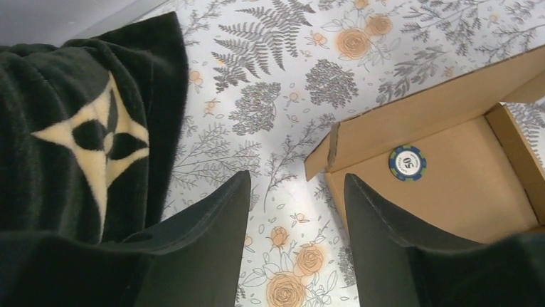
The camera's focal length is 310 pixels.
Q1. In this photo, is the gripper on the right or the left side of the box @ (482, 194)?
A1. left

Q2. Does a forward move of 4 cm leave the gripper's fingertips short of the box @ (482, 194)?
A2. yep

